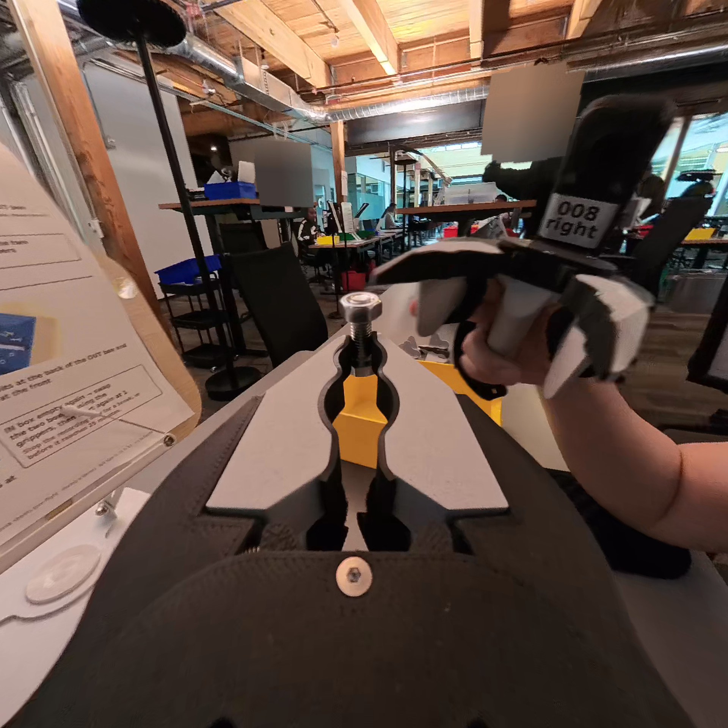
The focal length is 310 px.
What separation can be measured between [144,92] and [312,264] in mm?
3200

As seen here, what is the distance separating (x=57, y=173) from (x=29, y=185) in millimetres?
4640

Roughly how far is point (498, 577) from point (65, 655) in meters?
0.067

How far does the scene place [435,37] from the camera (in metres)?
4.655

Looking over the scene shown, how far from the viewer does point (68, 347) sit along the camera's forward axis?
29.2 cm

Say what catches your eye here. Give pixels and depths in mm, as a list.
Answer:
- silver bolt (360, 315): 125 mm

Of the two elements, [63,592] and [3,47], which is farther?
[3,47]

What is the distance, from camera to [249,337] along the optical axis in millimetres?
3177

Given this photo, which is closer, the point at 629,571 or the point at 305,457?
the point at 305,457

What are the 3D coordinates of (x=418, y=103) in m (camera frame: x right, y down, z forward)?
(0.874, -4.216, 4.940)

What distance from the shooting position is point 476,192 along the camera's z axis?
1767 millimetres

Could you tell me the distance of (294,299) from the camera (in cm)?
119.2

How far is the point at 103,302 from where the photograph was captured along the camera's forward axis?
324 mm

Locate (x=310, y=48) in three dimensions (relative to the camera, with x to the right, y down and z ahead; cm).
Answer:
(-82.3, -483.8, 468.7)

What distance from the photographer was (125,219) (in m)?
2.423

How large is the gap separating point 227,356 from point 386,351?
216.8cm

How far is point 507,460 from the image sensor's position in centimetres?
7.4

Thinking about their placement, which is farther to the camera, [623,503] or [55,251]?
[623,503]
